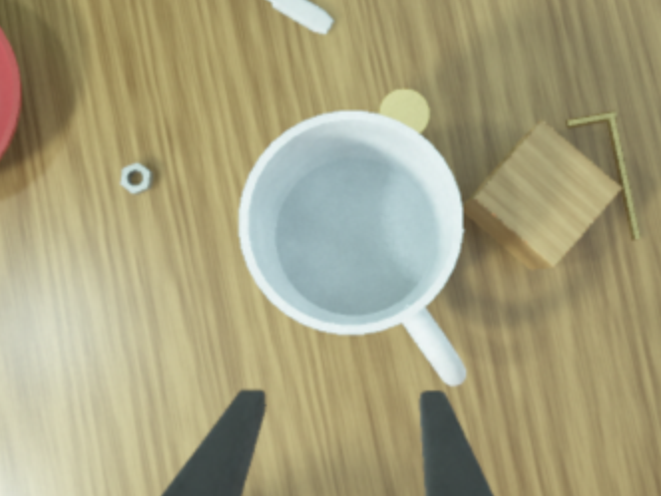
[INFO] the block at (540, 198) observed depth (inches): 11.7
[INFO] the mug at (355, 230) observed depth (inches): 13.4
[INFO] the hex key at (618, 162) observed depth (inches): 13.3
[INFO] the point at (76, 168) observed depth (inches): 13.9
[INFO] the nut at (128, 178) observed depth (inches): 13.7
